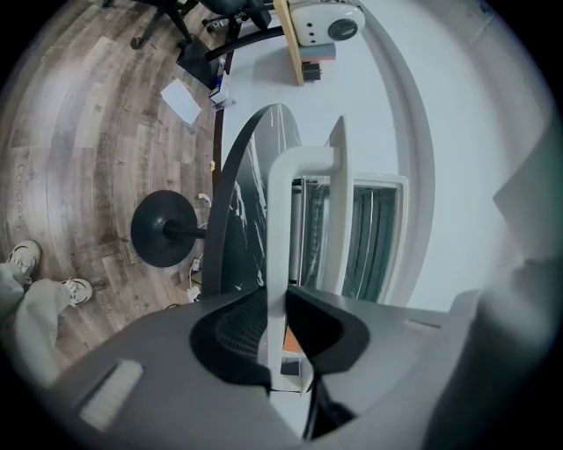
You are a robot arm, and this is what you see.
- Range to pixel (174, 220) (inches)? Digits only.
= 23.9
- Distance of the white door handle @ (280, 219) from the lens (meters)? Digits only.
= 0.088
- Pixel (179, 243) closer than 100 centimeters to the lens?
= yes
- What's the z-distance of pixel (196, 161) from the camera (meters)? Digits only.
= 0.786
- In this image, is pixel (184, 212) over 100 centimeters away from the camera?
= no
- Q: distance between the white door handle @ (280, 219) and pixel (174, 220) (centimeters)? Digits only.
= 76.0
